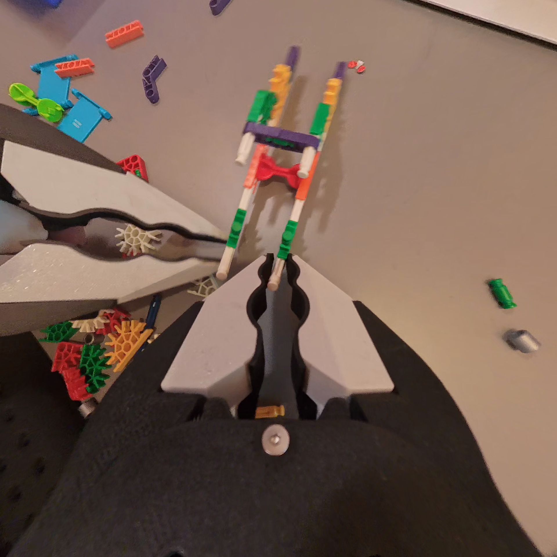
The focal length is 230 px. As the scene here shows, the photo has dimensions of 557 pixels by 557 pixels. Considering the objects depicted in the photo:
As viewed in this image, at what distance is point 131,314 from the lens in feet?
0.60

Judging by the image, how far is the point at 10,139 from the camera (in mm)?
94

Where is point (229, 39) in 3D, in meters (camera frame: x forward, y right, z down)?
(0.209, -0.044, -0.214)

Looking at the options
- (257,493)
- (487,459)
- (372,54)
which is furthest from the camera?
(372,54)

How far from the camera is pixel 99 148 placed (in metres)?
0.22

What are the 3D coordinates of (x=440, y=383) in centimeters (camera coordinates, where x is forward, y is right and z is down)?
(6.5, 4.5, 2.9)

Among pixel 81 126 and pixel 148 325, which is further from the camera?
pixel 81 126

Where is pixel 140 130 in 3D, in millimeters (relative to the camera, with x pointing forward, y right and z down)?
(212, -125, -134)

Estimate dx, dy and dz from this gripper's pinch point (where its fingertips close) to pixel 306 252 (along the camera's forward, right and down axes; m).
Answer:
(0.013, 0.019, -0.003)

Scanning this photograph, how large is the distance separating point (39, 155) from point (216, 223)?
3.92 inches

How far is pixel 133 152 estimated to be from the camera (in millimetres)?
209

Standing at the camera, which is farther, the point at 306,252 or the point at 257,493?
the point at 306,252

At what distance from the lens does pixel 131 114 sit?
21.7 cm

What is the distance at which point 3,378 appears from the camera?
0.566 feet

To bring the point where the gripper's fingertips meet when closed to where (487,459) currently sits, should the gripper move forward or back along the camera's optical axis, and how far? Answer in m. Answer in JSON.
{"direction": "back", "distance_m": 0.025}

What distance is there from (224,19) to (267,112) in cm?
15.9

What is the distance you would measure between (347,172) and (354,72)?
8.4 centimetres

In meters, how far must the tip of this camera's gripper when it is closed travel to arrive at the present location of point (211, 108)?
0.15

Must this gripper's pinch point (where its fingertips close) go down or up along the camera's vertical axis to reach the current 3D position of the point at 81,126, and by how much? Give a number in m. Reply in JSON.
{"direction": "up", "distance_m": 0.130}

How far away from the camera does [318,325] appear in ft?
0.27

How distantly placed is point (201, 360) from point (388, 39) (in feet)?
0.85

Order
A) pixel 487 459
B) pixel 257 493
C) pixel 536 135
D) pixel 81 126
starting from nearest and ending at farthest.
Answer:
1. pixel 257 493
2. pixel 487 459
3. pixel 536 135
4. pixel 81 126

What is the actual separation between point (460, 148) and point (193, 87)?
22.0cm

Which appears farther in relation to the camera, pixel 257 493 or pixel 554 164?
pixel 554 164

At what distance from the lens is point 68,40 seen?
0.25m

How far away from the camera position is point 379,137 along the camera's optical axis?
16.9cm

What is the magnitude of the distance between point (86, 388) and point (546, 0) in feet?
1.37
